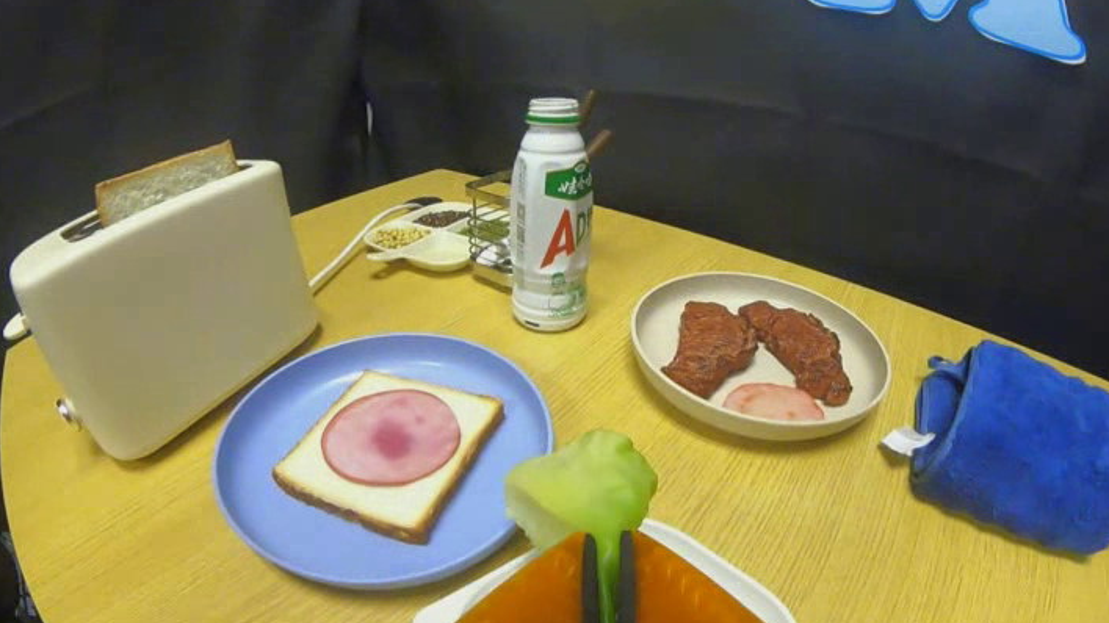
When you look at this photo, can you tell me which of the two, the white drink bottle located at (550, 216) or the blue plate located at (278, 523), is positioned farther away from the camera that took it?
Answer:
the white drink bottle
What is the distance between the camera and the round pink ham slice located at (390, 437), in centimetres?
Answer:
26.3 centimetres
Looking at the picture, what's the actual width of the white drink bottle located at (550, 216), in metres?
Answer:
0.061 metres
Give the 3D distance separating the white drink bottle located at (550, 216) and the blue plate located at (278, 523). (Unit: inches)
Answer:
11.7 inches
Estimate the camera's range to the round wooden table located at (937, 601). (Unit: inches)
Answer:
7.4 inches
